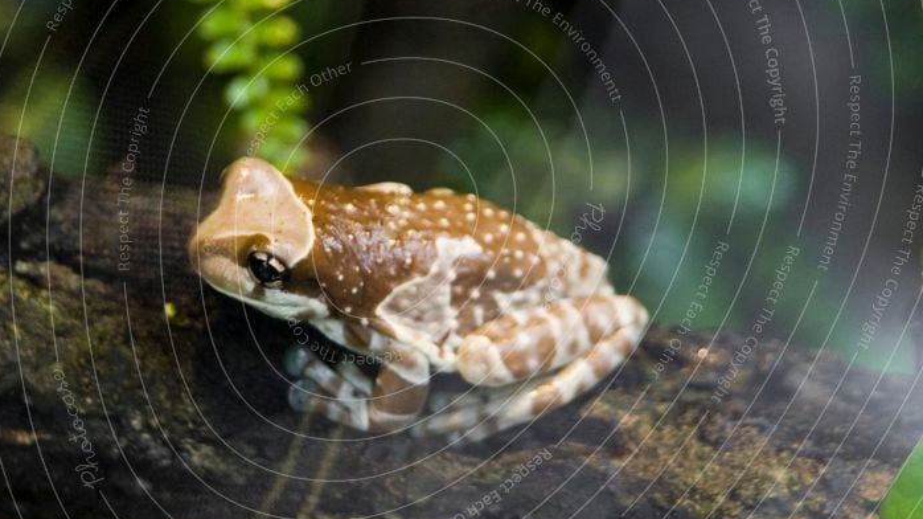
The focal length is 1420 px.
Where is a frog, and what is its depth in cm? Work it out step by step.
Pixel: (414, 299)
Edge pixels: (192, 236), (620, 363)
Size in pixels = sqrt((620 - 192)^2 + (363 - 236)^2) = 446 px
True size ≈ 5.8 cm
Depth = focal length * true size / size in pixels = 1420 * 5.8 / 446 = 18.5 cm
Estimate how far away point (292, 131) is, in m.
0.17
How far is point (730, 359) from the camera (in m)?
0.19
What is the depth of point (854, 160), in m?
0.19
